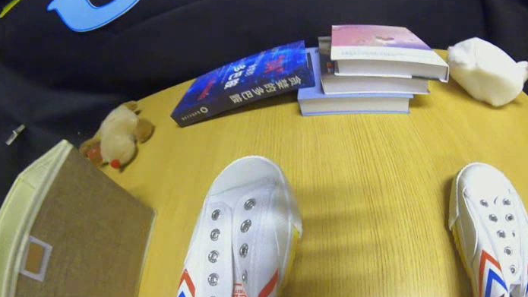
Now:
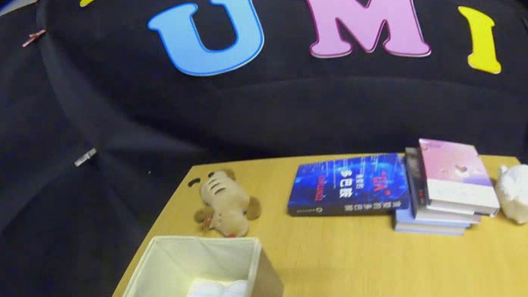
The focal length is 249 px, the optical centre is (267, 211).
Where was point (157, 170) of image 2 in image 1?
[85, 129]
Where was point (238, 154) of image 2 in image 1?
[148, 91]
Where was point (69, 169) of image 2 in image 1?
[2, 149]
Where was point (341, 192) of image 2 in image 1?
[227, 84]
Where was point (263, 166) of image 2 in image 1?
[167, 93]
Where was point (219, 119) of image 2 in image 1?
[121, 61]
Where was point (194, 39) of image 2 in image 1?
[85, 4]
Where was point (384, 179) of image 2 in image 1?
[279, 61]
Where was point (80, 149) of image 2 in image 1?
[11, 129]
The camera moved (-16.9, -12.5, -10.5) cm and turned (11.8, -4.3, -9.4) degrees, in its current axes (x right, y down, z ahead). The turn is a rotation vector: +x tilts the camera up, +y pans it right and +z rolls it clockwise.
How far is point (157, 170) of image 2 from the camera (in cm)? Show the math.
In image 1: (85, 129)
Lens distortion: too large to triangulate
Estimated depth ≈ 101.6 cm
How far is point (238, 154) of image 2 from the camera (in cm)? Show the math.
In image 1: (148, 91)
Lens distortion: too large to triangulate
Estimated depth ≈ 89.4 cm
